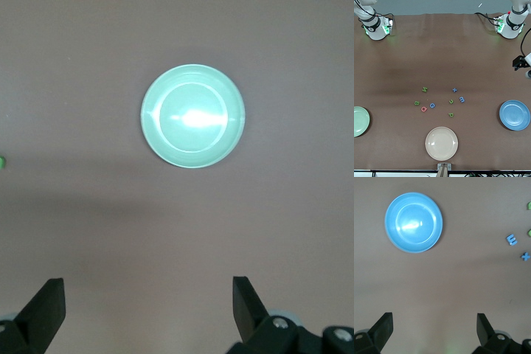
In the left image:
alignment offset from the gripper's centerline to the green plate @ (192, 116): right by 65 mm; up by 135 mm
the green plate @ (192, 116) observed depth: 570 mm
